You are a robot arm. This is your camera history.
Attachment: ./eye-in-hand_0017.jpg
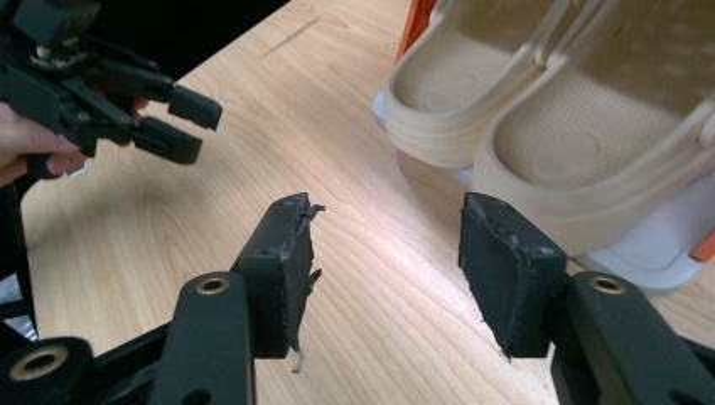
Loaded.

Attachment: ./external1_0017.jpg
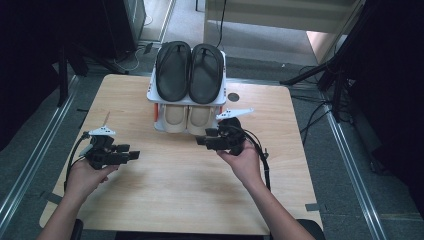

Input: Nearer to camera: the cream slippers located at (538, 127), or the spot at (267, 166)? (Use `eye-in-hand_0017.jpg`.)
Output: cream slippers located at (538, 127)
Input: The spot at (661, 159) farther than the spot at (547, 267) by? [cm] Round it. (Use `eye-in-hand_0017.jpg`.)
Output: 9
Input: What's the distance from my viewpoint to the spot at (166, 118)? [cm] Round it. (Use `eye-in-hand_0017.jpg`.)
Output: 41
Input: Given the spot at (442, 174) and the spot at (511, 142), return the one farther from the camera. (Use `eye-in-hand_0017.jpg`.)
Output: spot at (442, 174)
